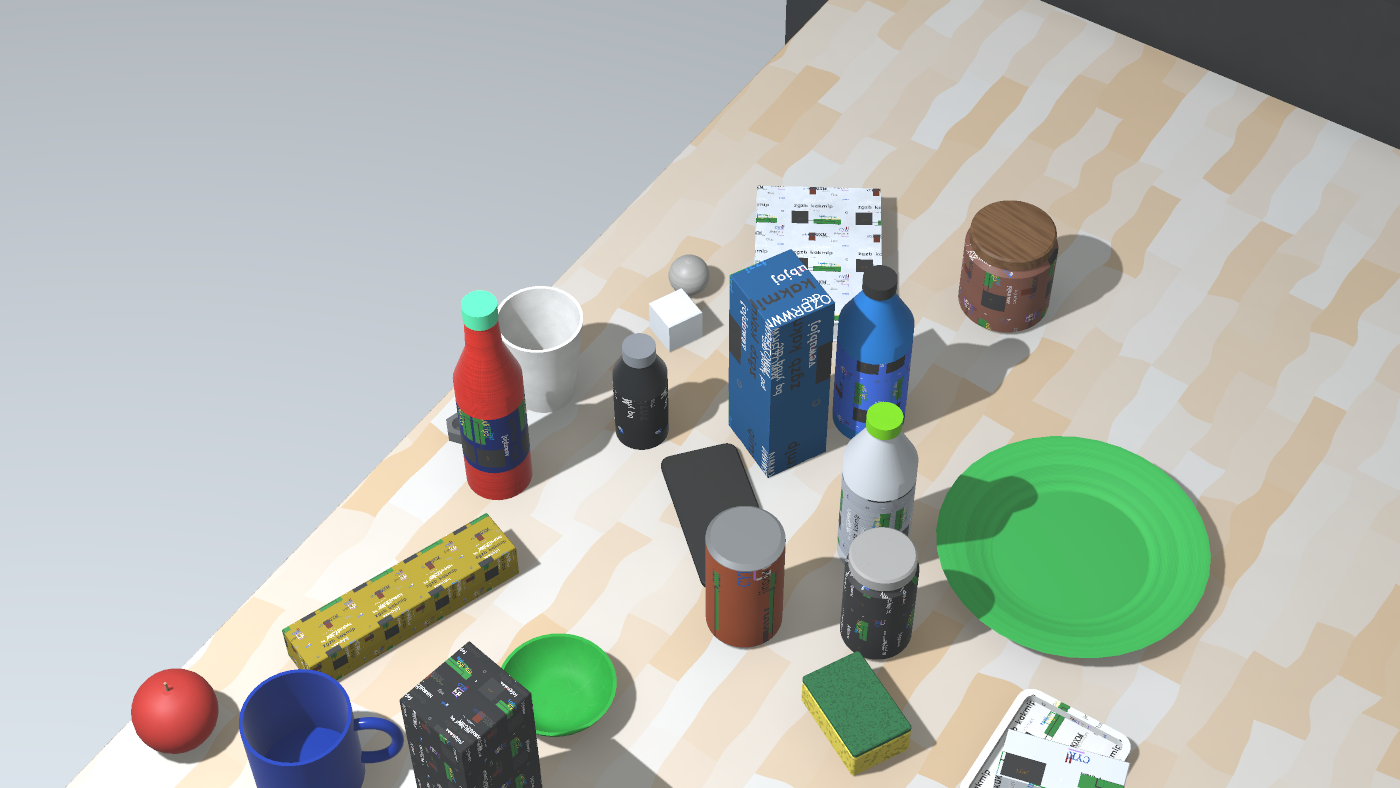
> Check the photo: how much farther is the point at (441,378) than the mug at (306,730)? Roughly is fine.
Around 1.3 m.
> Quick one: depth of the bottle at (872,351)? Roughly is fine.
Around 1.9 m.
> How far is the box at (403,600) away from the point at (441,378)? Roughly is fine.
Around 1.3 m.
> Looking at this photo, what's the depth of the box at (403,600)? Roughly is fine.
Around 1.9 m.
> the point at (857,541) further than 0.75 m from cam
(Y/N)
Y.
